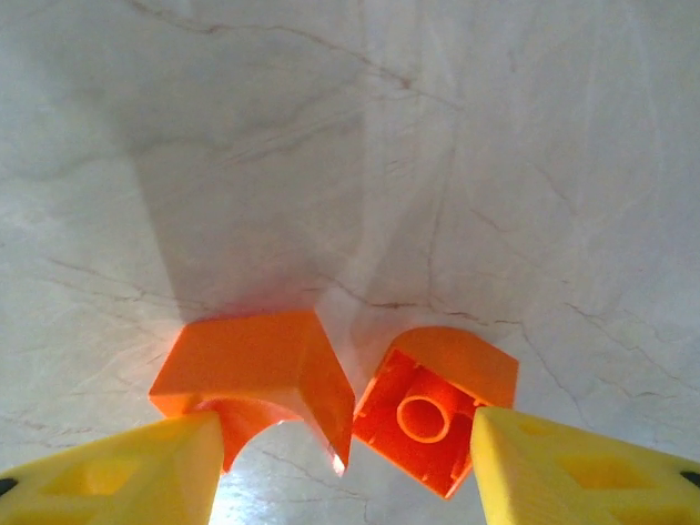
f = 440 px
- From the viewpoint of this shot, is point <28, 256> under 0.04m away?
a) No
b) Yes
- a
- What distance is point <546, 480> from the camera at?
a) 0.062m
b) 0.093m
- a
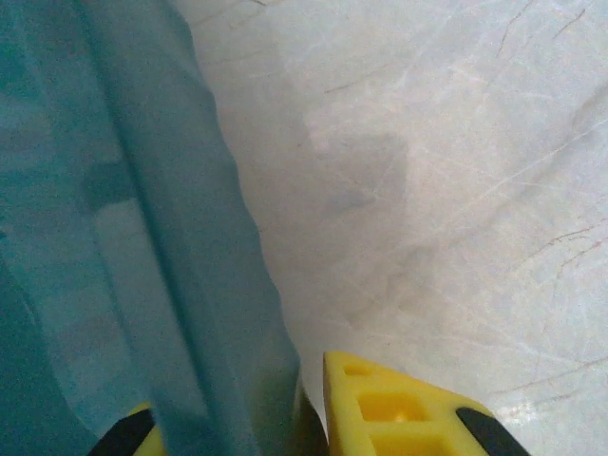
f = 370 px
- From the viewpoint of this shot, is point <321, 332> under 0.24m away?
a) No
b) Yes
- b
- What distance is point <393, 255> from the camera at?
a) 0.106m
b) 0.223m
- a
